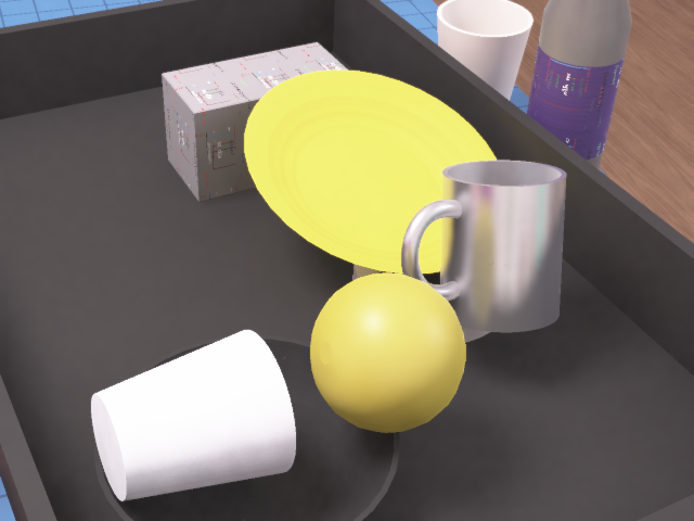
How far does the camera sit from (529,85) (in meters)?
2.339

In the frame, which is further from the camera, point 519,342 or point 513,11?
point 513,11

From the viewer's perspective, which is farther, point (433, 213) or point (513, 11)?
point (513, 11)

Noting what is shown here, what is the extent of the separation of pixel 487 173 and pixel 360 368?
189 mm

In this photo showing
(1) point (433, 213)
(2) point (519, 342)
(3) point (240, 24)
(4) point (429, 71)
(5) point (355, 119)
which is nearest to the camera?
(1) point (433, 213)

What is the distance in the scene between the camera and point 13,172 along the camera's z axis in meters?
0.777

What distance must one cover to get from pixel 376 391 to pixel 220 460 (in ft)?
0.259

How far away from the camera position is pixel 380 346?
482mm

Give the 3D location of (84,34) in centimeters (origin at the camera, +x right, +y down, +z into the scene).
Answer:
(-20.9, -18.0, 82.9)

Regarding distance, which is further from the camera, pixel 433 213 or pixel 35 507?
pixel 433 213

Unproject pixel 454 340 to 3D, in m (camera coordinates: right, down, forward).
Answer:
(0.051, 0.038, 0.497)

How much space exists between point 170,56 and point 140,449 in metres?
0.489

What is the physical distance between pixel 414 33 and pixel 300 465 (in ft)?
1.322

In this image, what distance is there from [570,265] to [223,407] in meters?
0.321

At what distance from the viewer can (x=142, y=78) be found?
2.875 ft

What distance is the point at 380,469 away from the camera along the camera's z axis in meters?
0.526

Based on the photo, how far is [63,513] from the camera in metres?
0.531

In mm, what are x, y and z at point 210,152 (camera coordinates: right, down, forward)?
(-96, -76, 735)

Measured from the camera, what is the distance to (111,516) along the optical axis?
53.1cm

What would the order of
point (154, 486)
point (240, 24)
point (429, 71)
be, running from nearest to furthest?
point (154, 486), point (429, 71), point (240, 24)

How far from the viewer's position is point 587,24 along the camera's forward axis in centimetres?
68.9

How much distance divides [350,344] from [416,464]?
0.370ft

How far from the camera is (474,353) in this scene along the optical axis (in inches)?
25.16
